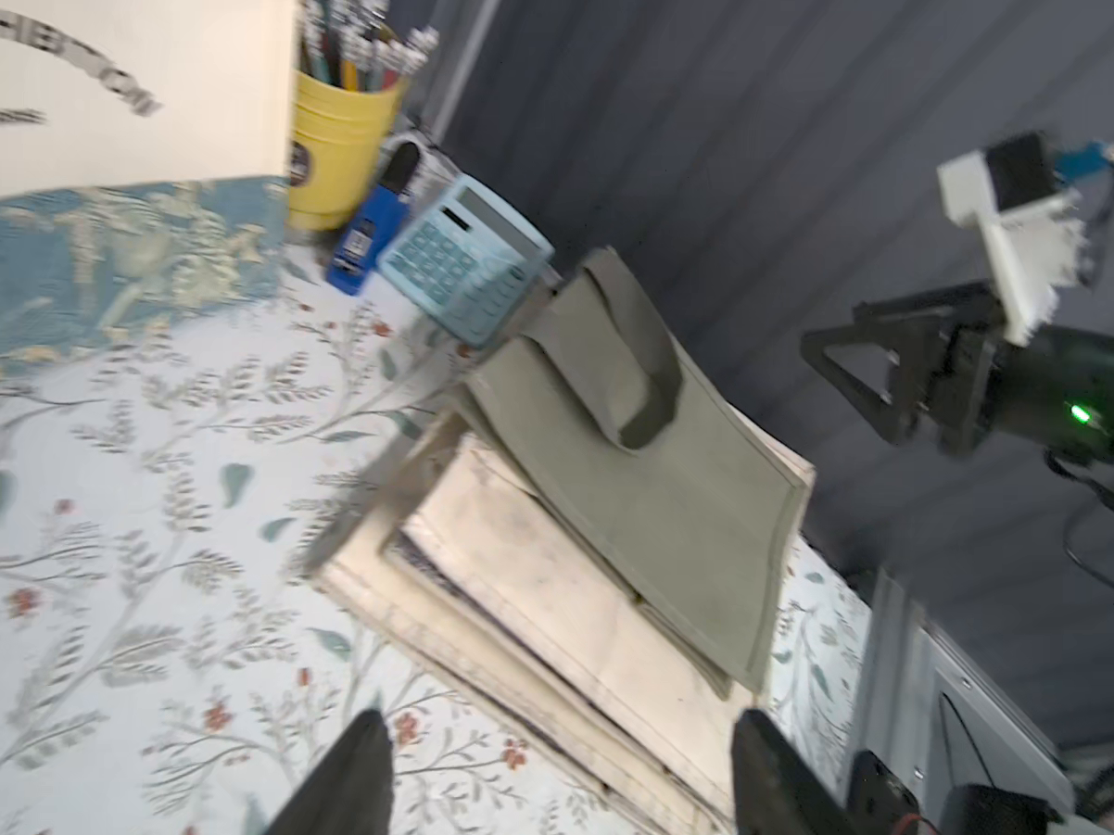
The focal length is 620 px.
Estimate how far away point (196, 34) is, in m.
0.344
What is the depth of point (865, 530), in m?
0.703
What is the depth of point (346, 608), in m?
0.400
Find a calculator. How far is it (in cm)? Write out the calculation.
Location: (468, 256)
Opposite edges: (418, 217), (518, 302)
Apparent span = √((518 − 418)² + (302 − 217)²) = 131 px
Actual span ≈ 12.1 cm
Distance from the camera = focal length × actual span / apparent span = 620 × 12.1 / 131 = 57.3 cm
